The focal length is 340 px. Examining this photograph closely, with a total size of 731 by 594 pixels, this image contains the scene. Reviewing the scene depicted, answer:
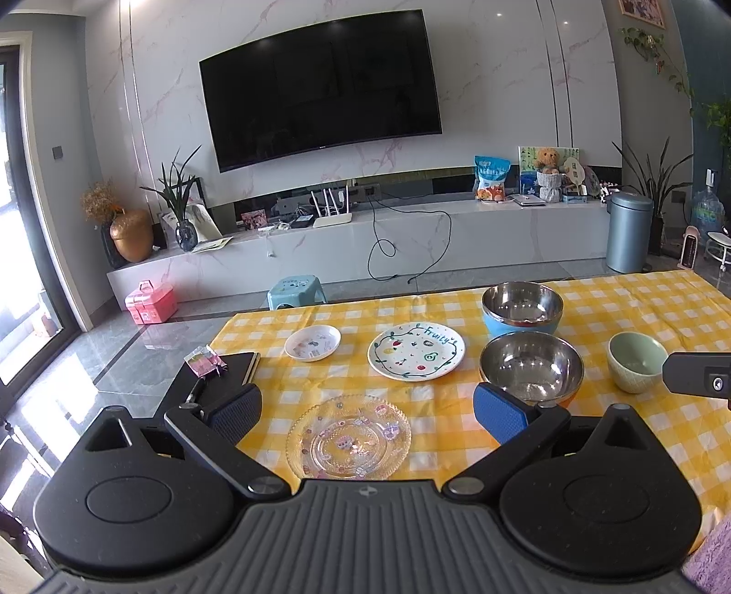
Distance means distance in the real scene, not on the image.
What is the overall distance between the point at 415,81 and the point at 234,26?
1.091 metres

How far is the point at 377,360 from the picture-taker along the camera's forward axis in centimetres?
50.0

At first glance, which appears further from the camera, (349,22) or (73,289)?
(73,289)

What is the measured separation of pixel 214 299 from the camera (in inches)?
73.18

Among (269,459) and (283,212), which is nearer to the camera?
(269,459)

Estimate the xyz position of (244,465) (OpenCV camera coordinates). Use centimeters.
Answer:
(-2.7, 3.6, 6.7)

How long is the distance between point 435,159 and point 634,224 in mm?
1102

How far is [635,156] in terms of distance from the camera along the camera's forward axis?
1436 mm

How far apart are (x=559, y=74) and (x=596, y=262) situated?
1081mm

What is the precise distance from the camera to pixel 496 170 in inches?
63.85

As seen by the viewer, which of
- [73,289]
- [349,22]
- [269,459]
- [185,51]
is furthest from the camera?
[73,289]

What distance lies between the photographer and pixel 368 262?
1.701 m

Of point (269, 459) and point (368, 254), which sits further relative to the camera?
point (368, 254)

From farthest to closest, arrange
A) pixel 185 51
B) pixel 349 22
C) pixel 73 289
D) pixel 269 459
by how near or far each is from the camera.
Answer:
pixel 73 289, pixel 185 51, pixel 349 22, pixel 269 459

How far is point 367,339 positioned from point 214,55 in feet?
5.896

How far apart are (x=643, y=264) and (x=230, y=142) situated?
229.8 cm

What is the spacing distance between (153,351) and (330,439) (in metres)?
1.497

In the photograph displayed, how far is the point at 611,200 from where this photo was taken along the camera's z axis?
1.348m

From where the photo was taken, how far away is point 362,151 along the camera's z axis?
1.677 metres

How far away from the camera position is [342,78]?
1405 millimetres

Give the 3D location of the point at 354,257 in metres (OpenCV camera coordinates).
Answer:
(-0.062, -0.237, 1.696)

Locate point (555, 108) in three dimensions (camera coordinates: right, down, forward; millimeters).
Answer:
(1042, -1087, 1439)

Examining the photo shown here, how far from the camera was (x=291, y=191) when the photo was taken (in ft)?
5.941
